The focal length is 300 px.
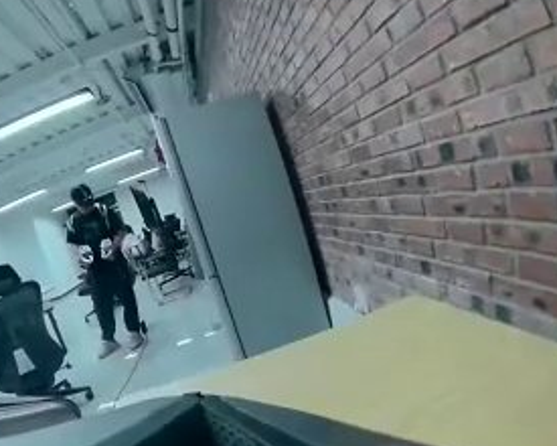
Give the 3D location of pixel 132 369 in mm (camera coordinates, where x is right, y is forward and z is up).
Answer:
(-1161, 2150, -1216)

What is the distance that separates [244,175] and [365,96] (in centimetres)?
77.2

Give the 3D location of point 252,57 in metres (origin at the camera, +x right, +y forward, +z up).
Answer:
(-0.113, 1.616, 0.909)

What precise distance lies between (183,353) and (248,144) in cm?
178.3

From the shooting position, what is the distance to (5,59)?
199.3 centimetres

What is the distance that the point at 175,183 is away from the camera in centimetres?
145.4

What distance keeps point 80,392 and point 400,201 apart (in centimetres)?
239.9

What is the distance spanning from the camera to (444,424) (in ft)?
0.92

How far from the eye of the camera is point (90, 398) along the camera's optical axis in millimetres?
1751

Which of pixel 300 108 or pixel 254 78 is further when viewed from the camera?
pixel 254 78

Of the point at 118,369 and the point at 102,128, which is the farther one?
the point at 102,128

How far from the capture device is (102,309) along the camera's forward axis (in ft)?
8.47

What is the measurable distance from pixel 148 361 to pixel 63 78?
3002 mm

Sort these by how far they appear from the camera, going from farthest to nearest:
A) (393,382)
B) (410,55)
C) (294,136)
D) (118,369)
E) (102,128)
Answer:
1. (102,128)
2. (118,369)
3. (294,136)
4. (410,55)
5. (393,382)

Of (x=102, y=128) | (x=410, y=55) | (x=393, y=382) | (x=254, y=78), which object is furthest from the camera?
(x=102, y=128)

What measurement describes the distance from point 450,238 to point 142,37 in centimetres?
303.1

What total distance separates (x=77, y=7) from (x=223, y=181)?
7.073ft

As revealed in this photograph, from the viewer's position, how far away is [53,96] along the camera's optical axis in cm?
277.9

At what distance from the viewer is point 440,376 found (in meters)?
0.36

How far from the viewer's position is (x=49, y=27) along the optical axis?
76.23 inches

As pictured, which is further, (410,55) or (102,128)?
(102,128)

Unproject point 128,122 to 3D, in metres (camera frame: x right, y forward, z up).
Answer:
(-1.861, 3.566, 1.340)

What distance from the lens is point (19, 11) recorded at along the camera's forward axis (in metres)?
1.61
